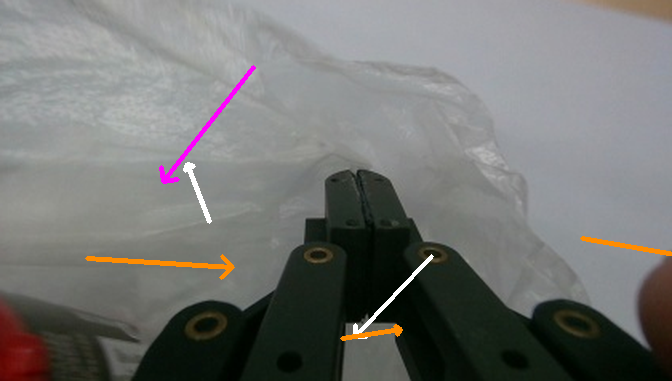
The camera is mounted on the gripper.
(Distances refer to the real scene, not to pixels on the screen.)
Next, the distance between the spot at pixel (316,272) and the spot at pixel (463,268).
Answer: About 29 mm.
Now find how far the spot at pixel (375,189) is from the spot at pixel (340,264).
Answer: Roughly 33 mm in a straight line.
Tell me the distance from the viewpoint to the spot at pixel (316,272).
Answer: Roughly 67 mm from the viewpoint.
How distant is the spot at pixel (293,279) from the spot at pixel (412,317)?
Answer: I get 28 mm.
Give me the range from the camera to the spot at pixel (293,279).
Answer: It's 65 mm away.
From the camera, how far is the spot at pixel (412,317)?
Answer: Approximately 74 mm.
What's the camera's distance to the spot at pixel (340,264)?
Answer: Estimated at 69 mm.
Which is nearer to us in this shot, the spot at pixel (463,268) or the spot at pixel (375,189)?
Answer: The spot at pixel (463,268) is nearer.
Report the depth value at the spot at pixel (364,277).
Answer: It's roughly 83 mm from the lens.
